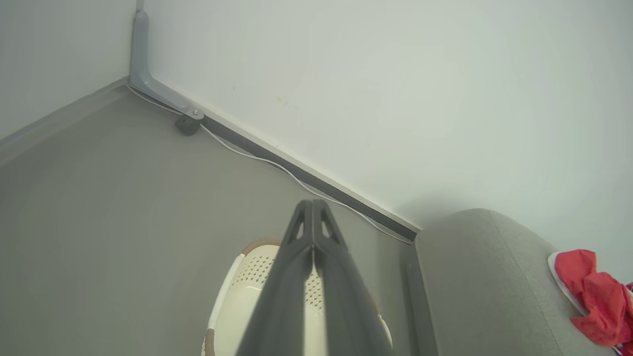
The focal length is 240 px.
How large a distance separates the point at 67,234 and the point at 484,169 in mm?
1021

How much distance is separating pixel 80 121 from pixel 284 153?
0.527 metres

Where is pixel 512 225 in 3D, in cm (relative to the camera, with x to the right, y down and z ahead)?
(49.6, 9.4, 60.7)

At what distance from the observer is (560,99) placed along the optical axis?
55.9 cm

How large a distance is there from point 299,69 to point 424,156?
439 millimetres

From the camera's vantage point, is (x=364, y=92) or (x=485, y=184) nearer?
(x=364, y=92)

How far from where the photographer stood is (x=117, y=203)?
490 millimetres

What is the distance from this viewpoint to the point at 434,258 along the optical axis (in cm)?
66.8

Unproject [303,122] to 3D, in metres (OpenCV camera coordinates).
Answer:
(-0.047, -0.199, 0.711)

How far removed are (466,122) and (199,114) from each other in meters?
0.750

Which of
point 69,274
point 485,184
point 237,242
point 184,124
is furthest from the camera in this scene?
point 485,184

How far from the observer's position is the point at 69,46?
0.422m

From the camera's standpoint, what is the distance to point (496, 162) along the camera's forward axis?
70.1cm

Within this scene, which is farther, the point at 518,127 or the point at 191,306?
the point at 518,127

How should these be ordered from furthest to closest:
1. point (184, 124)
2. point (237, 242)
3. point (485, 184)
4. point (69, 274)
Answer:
1. point (485, 184)
2. point (184, 124)
3. point (237, 242)
4. point (69, 274)

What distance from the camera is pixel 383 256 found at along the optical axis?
0.824m

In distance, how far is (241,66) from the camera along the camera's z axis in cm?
62.9

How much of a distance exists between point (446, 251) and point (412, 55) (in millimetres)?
506

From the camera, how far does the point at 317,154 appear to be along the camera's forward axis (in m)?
0.777

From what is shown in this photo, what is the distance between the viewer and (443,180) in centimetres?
77.0

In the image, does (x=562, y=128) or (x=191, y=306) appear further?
(x=562, y=128)

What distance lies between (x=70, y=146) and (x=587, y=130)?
126.9 cm

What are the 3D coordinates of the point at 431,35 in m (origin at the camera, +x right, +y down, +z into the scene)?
(0.250, -0.342, 0.523)
